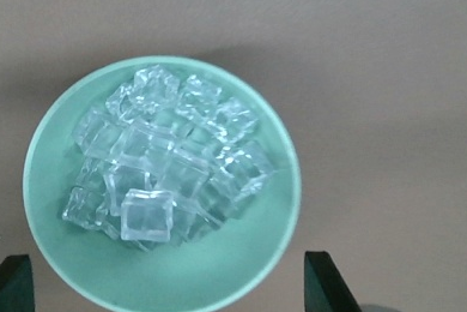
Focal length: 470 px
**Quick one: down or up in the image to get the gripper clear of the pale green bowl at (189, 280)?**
up

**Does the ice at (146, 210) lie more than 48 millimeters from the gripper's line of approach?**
No.

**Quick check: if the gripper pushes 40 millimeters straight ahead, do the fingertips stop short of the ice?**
Yes.

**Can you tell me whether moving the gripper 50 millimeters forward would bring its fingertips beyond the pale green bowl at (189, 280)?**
No.

